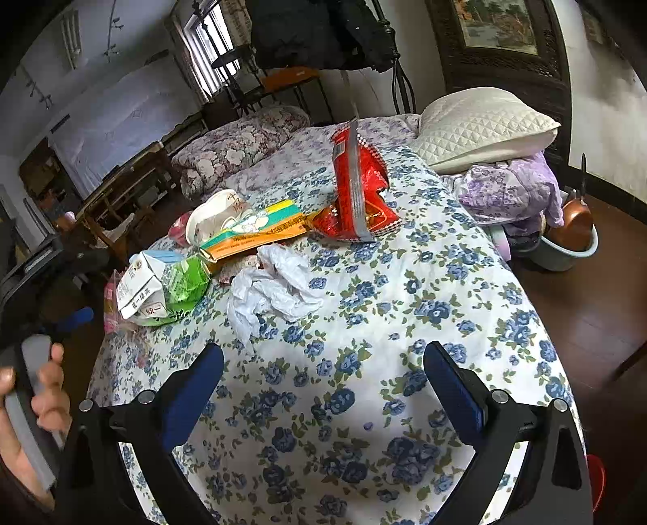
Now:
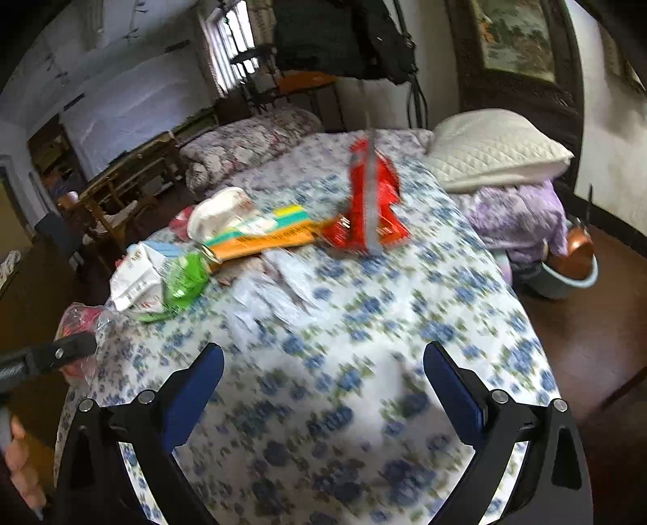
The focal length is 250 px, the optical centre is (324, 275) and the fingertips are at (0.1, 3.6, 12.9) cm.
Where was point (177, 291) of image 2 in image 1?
[179, 295]
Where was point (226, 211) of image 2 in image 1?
[220, 213]
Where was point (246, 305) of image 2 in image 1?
[245, 301]
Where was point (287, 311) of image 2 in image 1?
[285, 302]
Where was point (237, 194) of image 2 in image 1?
[230, 195]
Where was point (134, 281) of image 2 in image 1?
[138, 290]
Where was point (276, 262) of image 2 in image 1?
[270, 257]
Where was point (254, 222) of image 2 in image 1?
[247, 221]
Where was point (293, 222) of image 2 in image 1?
[285, 217]
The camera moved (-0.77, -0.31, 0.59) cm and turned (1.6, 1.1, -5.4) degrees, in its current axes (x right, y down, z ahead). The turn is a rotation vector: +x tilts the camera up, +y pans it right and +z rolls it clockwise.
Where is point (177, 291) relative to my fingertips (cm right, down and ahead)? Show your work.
In image 1: (179, 295)
Lens distortion: too large to triangulate
Estimated depth ≈ 19.7 cm
Right of the camera ≈ -13.3 cm
Down from the camera ≈ 1.5 cm
Offset = (right, down, depth) − fingertips = (-13.3, 1.5, 19.7) − (0.1, 3.6, 12.9) = (-13.4, -2.1, 6.8) cm
Between the fingers? no
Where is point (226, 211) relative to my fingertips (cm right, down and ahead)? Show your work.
In image 1: (220, 213)
Lens distortion: small
Corrected for the turn = (220, 213) rotated by (-1.6, -1.1, 5.4) degrees = (221, 210)
Disparity in x = 221 − 226 = -5 px, too small to triangulate
Estimated depth ≈ 26.9 cm
Right of the camera ≈ -11.4 cm
Down from the camera ≈ -7.5 cm
Offset = (right, down, depth) − fingertips = (-11.4, -7.5, 26.9) − (0.1, 3.6, 12.9) = (-11.5, -11.1, 14.0) cm
Between the fingers? no
